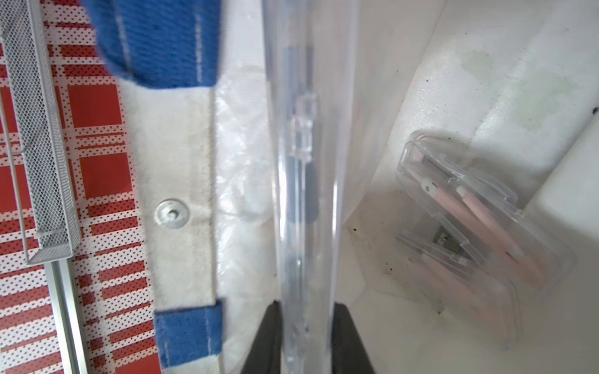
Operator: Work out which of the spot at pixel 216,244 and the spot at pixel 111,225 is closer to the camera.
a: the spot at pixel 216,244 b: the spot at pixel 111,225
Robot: a
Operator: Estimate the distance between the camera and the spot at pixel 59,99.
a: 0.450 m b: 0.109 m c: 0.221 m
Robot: a
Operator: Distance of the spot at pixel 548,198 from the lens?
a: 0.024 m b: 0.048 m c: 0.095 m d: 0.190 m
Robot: d
